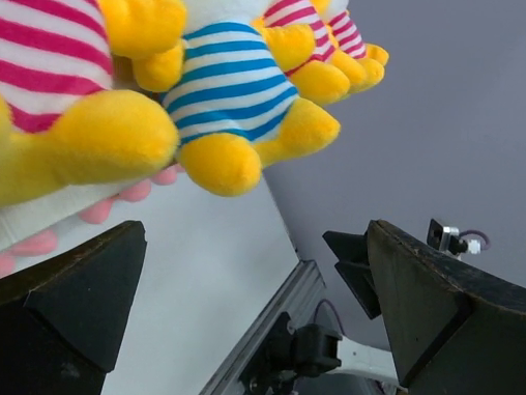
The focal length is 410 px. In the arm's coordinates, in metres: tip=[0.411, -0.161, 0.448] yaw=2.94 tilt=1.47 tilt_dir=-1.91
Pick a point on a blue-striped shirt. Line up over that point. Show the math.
Blue-striped shirt: pixel (232, 90)
Going straight down, the gripper lands at: (207, 239)
Offset right in the image ≈ 0.012 m
Offset up in the image ≈ 0.087 m
Image right, in the arm's axes = (cos(yaw), sin(yaw)) = (cos(2.94), sin(2.94)) = (-0.980, 0.200)
Image up, in the arm's axes = (-sin(yaw), cos(yaw)) = (-0.200, -0.980)
Move = offset right * image right + offset up * image up = 0.012 * (-0.980, 0.200) + 0.087 * (-0.200, -0.980) = (-0.029, -0.083) m
Goal = tip + move = (0.411, -0.161) + (-0.029, -0.083) = (0.382, -0.244) m
Length of the move = sqrt((-0.029)^2 + (-0.083)^2) = 0.088 m
Lined up to begin with (within 0.02 m)? 0.088 >= 0.02, so no
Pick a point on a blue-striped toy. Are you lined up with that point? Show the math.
Blue-striped toy: pixel (241, 119)
Going straight down, the gripper lands at: (207, 239)
Offset right in the image ≈ 0.024 m
Offset up in the image ≈ 0.077 m
Image right, in the arm's axes = (cos(yaw), sin(yaw)) = (cos(2.94), sin(2.94)) = (-0.980, 0.200)
Image up, in the arm's axes = (-sin(yaw), cos(yaw)) = (-0.200, -0.980)
Move = offset right * image right + offset up * image up = 0.024 * (-0.980, 0.200) + 0.077 * (-0.200, -0.980) = (-0.039, -0.071) m
Goal = tip + move = (0.411, -0.161) + (-0.039, -0.071) = (0.372, -0.232) m
Length of the move = sqrt((-0.039)^2 + (-0.071)^2) = 0.081 m
Lined up (within 0.02 m)? 0.081 >= 0.02, so no
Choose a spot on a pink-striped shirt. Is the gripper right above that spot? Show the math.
Pink-striped shirt: pixel (21, 23)
Going straight down, the gripper lands at: (207, 239)
Offset right in the image ≈ -0.087 m
Offset up in the image ≈ 0.038 m
Image right, in the arm's axes = (cos(yaw), sin(yaw)) = (cos(2.94), sin(2.94)) = (-0.980, 0.200)
Image up, in the arm's axes = (-sin(yaw), cos(yaw)) = (-0.200, -0.980)
Move = offset right * image right + offset up * image up = -0.087 * (-0.980, 0.200) + 0.038 * (-0.200, -0.980) = (0.078, -0.055) m
Goal = tip + move = (0.411, -0.161) + (0.078, -0.055) = (0.489, -0.216) m
Length of the move = sqrt(0.078^2 + (-0.055)^2) = 0.095 m
Lined up (within 0.02 m)? 0.095 >= 0.02, so no
